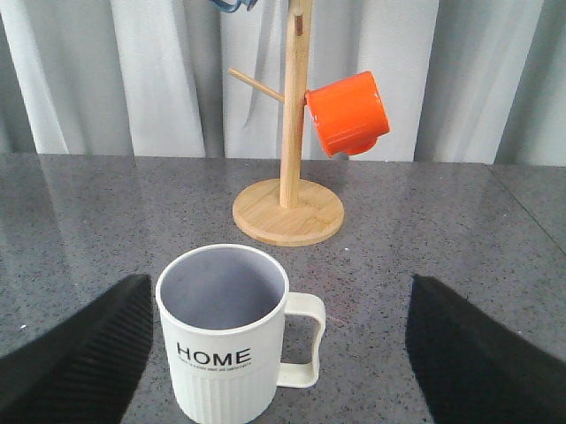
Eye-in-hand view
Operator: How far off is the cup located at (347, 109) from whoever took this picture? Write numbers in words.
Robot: Forty-two centimetres.
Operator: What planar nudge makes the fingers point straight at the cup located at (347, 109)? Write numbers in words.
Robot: Six centimetres to the right / one centimetre up.
